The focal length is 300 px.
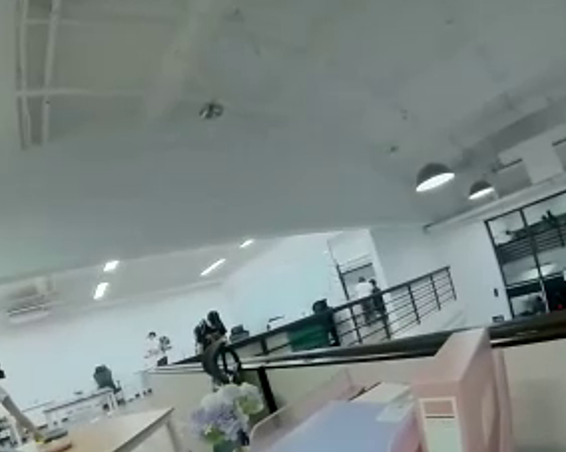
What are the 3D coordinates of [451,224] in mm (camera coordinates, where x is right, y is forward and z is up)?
(3738, 6707, 195)

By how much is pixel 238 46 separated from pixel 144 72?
86.3cm

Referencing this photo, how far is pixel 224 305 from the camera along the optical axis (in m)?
6.298

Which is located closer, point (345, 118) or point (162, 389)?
point (162, 389)

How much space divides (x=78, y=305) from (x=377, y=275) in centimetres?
609.7

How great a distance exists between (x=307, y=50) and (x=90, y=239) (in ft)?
9.171

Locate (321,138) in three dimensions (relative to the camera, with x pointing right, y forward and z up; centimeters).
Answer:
(54.4, 437.3, 121.3)

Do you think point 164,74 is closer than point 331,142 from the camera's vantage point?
Yes

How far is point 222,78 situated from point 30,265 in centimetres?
250.9

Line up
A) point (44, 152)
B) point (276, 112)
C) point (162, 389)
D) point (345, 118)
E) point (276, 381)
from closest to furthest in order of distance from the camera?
1. point (276, 381)
2. point (162, 389)
3. point (44, 152)
4. point (276, 112)
5. point (345, 118)

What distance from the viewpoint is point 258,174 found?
3762mm

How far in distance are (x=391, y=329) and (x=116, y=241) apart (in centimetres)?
428.4

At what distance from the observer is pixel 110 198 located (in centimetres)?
266.7

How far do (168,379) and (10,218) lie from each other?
2014 millimetres

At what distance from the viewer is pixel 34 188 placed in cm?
224.6

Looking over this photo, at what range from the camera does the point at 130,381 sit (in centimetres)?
511.8

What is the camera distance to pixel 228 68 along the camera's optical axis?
114.72 inches

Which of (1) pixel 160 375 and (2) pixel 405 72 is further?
(2) pixel 405 72

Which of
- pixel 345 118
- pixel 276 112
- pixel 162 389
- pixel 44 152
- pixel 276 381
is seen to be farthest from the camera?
pixel 345 118

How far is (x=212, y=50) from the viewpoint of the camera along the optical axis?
105.47 inches

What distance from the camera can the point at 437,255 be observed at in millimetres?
6711

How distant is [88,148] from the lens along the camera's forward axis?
2655 millimetres

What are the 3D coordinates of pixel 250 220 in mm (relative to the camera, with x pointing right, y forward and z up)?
(-383, 3631, 79)
